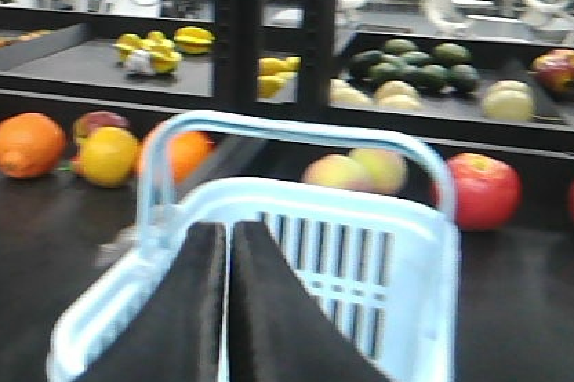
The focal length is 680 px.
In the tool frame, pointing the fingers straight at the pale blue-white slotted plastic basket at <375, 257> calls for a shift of 0.12 meters right and 0.23 meters down.
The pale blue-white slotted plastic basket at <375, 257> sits 0.43 meters from the gripper's fingertips.
